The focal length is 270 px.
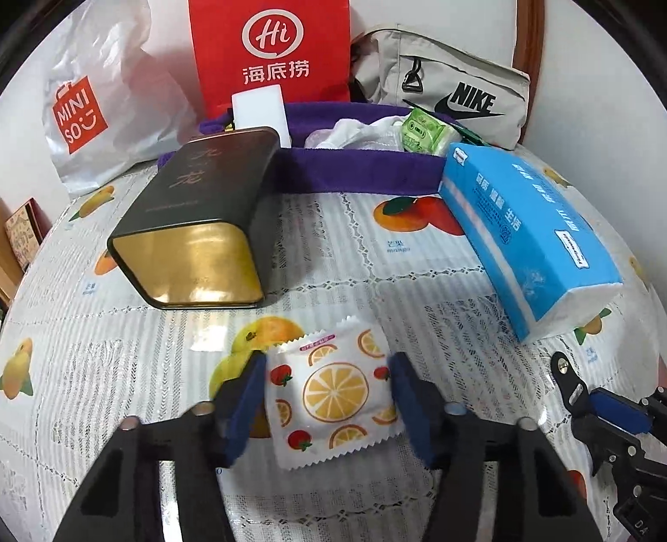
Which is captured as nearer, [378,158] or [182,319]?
[182,319]

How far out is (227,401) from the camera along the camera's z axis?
0.241ft

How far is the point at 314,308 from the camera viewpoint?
0.143 meters

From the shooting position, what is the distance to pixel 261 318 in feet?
0.452

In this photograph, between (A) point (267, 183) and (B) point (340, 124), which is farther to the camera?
(B) point (340, 124)

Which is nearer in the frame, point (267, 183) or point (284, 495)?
point (284, 495)

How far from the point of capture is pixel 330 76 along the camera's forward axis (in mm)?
323

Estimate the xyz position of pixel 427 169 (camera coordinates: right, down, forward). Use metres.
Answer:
(0.082, -0.090, 0.208)

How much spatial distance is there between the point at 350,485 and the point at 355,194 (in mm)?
207

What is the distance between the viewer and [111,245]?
9.7 centimetres

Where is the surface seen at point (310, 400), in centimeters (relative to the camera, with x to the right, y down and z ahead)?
(-0.9, 5.3, 9.8)

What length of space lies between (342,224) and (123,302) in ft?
0.558

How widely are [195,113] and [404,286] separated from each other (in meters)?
0.401

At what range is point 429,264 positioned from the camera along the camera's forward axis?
0.169m

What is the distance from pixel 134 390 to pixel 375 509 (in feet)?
0.439

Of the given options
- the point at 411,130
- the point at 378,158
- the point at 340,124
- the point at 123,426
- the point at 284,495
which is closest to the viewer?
the point at 123,426

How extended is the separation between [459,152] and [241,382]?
0.212m

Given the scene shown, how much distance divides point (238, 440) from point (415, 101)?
45.1 centimetres

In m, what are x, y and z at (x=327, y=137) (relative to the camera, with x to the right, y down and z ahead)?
(-0.006, -0.145, 0.260)

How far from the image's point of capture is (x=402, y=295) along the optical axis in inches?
5.90

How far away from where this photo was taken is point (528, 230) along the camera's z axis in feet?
0.378

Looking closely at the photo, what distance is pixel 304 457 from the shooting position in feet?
0.288

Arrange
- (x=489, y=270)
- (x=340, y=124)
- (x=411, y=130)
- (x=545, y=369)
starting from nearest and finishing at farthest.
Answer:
1. (x=545, y=369)
2. (x=489, y=270)
3. (x=340, y=124)
4. (x=411, y=130)
